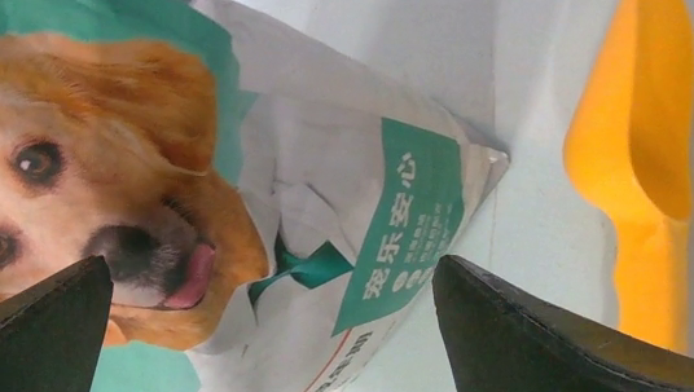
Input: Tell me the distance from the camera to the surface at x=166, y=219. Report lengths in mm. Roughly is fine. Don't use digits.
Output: One hundred fifty-two millimetres
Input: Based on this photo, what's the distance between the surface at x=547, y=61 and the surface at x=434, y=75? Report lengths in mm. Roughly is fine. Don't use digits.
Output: Seventy-seven millimetres
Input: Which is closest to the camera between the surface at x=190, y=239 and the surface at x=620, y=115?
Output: The surface at x=190, y=239
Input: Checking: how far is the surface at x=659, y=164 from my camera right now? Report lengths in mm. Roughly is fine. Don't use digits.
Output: Two hundred sixty-one millimetres
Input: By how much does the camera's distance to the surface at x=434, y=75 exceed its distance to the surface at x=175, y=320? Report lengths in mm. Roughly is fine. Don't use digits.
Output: Two hundred thirty-three millimetres
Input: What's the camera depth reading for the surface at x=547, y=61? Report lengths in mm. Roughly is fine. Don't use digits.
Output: Three hundred forty-two millimetres
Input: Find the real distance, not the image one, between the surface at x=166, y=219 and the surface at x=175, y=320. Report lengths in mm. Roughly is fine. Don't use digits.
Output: Thirty-two millimetres
